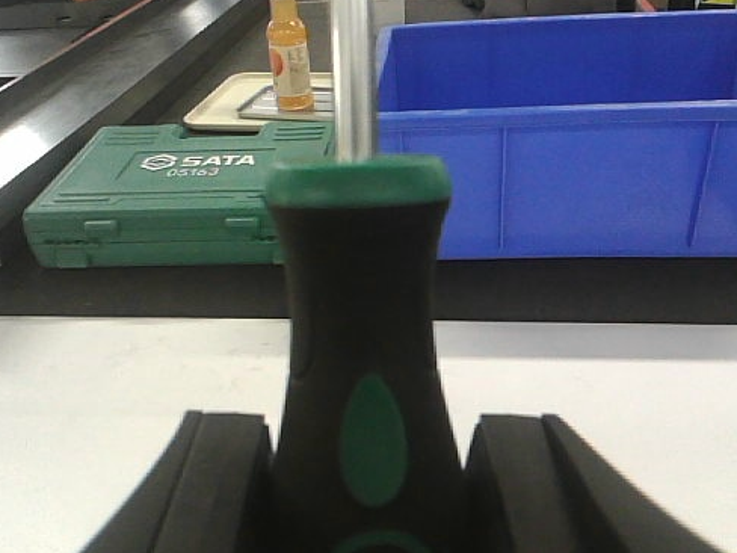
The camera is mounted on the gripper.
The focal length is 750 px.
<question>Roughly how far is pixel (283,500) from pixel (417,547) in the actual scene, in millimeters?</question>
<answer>about 19 mm</answer>
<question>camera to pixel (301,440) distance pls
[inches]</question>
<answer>about 3.9 in</answer>
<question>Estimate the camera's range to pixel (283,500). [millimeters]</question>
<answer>about 101 mm</answer>
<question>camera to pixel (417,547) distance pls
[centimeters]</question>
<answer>about 9.8 cm</answer>
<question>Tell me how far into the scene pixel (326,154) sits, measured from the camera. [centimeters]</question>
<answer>about 89.7 cm</answer>
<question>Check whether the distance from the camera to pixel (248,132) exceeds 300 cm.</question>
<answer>no</answer>
